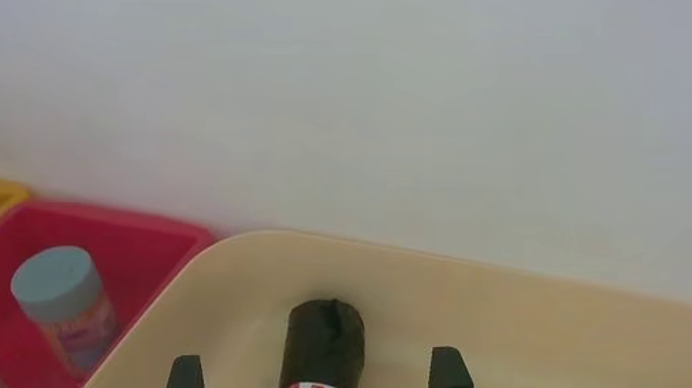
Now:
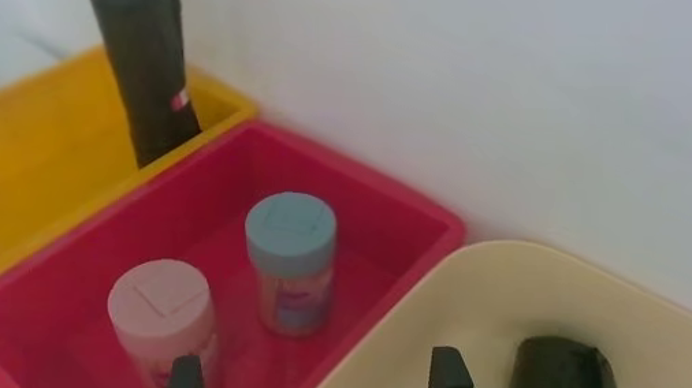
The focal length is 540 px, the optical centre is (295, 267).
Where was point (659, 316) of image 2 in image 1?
[367, 256]
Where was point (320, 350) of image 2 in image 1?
hidden
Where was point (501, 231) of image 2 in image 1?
[247, 231]
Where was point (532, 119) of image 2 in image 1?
[222, 133]
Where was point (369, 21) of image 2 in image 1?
[81, 91]
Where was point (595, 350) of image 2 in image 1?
[335, 300]
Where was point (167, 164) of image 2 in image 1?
out of view
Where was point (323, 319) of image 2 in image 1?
hidden
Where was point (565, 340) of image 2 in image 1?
[316, 302]
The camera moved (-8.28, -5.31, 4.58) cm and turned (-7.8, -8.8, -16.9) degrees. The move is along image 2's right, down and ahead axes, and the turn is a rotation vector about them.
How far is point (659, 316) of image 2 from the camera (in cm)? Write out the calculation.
Match in image 1: (367, 256)
Lens distortion: small
With the camera's turn undone = (367, 256) rotated by (7.8, 8.8, 16.9) degrees = (465, 216)
Disparity in x = 465 - 659 = -194 px
Pixels from centre = 465 - 295 = 170 px
Depth = (focal length * move right - pixels from centre * move ahead) / disparity = (540 * (-8.28) - 170 * 4.58) / (-194) = (-4471.2 - 778.6) / (-194) = -5249.8 / (-194) = 27.1 cm
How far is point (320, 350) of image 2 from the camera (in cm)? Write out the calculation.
Match in image 1: hidden, so can't triangulate
Depth by eye: about 33.1 cm
